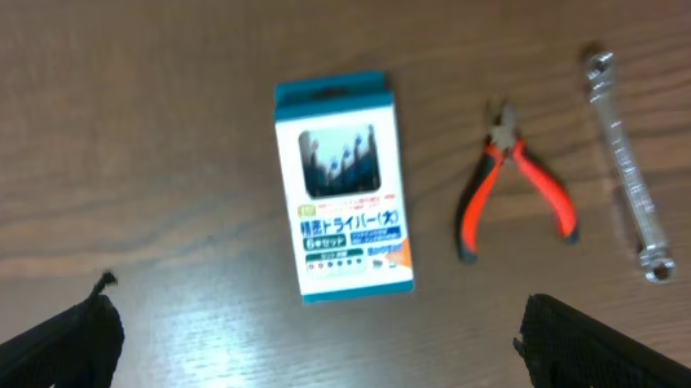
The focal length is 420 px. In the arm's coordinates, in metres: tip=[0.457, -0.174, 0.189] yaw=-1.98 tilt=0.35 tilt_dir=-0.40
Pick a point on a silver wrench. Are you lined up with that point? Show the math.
Silver wrench: at (655, 261)
Going straight down, the gripper lands at: (319, 209)
Error right in the picture ≈ 0.232 m
Error up in the picture ≈ -0.037 m
Picture right, in the arm's axes = (cos(yaw), sin(yaw)) = (cos(-1.98), sin(-1.98)) = (-0.398, -0.917)
Picture up, in the arm's axes = (-sin(yaw), cos(yaw)) = (0.917, -0.398)
Move = error right × picture right + error up × picture up = 0.232 × (-0.398, -0.917) + (-0.037) × (0.917, -0.398) = (-0.126, -0.198) m
New position = tip + move = (0.457, -0.174) + (-0.126, -0.198) = (0.331, -0.372) m
Distance to move = √((-0.126)² + (-0.198)²) = 0.235 m
Lined up (within 0.02 m)? 0.235 ≥ 0.02, so no
